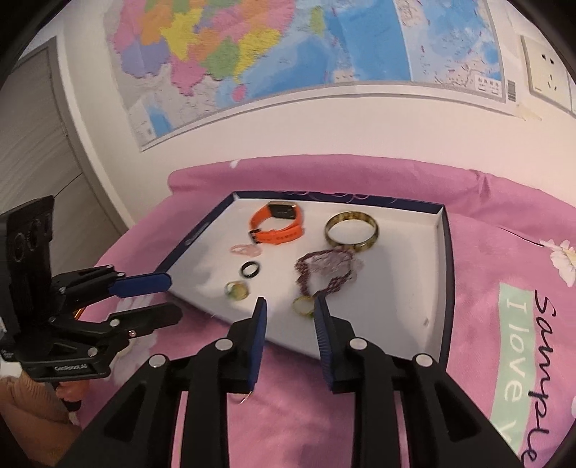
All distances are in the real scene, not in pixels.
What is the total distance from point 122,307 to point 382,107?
18.13 inches

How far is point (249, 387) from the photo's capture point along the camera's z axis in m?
0.064

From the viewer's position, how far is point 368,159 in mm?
288

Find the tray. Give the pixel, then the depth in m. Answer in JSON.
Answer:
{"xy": [440, 288], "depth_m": 0.159}

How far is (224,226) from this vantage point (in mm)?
315

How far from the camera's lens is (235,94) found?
31.6 cm

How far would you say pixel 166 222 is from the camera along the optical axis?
0.402 m

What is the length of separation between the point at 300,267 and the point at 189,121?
435 mm

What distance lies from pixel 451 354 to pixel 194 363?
0.172 metres

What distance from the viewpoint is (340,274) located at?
0.191m

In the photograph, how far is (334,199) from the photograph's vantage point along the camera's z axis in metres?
0.263

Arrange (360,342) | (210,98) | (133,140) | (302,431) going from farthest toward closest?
(133,140), (210,98), (302,431), (360,342)

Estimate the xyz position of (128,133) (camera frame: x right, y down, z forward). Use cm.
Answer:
(-58.0, -41.8, 55.9)

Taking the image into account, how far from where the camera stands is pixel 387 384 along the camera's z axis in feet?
0.182

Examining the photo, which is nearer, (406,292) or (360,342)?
(360,342)

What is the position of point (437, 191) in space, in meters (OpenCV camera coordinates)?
(0.203, -0.079, 0.245)

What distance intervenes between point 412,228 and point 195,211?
0.372 m

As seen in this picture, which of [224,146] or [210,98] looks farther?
[224,146]
